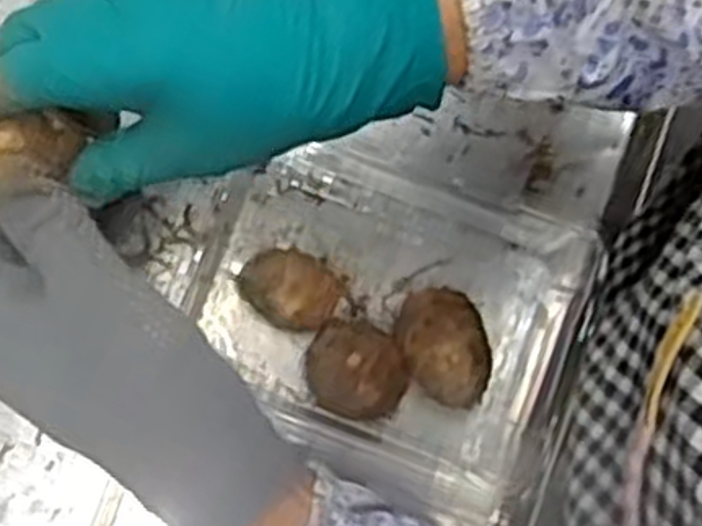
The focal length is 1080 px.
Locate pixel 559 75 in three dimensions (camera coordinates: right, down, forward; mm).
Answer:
(68, -62, 359)

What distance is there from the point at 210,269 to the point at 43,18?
0.201m

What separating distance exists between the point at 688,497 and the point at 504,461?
23.4 cm

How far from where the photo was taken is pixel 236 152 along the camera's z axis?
0.352 m

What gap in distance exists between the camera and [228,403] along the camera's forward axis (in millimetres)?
358

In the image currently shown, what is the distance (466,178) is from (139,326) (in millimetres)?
243

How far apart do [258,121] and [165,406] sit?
97 millimetres

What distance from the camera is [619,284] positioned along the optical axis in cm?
47.7

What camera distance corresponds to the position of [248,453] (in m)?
0.361

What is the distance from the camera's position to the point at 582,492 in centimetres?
38.5

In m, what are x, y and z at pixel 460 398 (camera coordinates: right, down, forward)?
(0.047, 0.058, 0.492)

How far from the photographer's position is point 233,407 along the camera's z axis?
0.359 m

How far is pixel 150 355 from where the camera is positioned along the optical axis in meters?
0.347

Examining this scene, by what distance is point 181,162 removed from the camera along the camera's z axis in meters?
0.349

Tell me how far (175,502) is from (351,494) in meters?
0.062

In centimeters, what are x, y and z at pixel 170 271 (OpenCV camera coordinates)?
(-8.8, 0.4, 52.1)

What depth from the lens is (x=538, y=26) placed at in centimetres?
34.8
